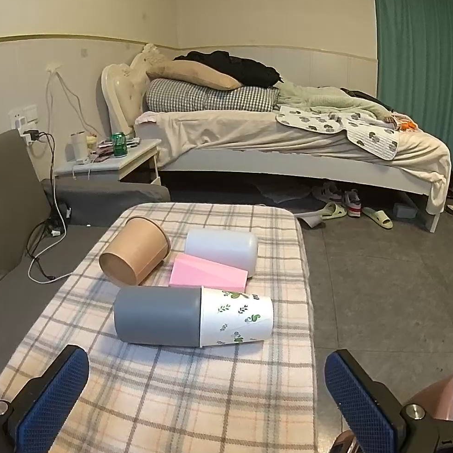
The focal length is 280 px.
**Question:** Does the grey cup at (158, 315) have to move left or right to be centred horizontally in the picture? Answer in JSON.
**Answer:** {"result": "right"}

**Question:** Judging by the image, which way, down or up, should the pink box at (208, 274) go to reach the plaid cloth at (189, 409)? Answer in JSON.
**Answer:** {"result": "down"}

**Question:** Which direction, right or left, would a robot push the brown paper cup at (135, 255) to get it to the white leaf-print cup at (235, 320)? Answer in JSON.
**Answer:** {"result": "right"}

